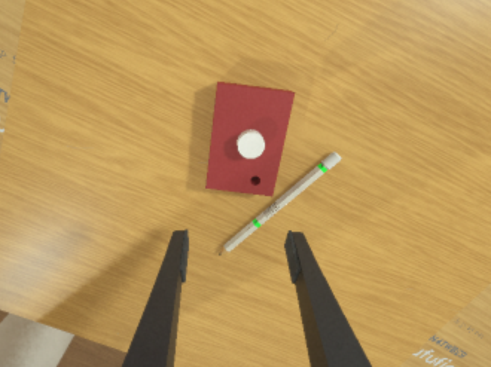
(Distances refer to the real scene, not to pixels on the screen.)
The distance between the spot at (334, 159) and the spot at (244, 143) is 2.5 inches.
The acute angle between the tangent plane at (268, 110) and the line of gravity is 90°.
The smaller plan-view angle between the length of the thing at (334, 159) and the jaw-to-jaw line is 47°.
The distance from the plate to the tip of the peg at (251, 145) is 0.3 inches.
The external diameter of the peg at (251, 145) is 0.6 inches.
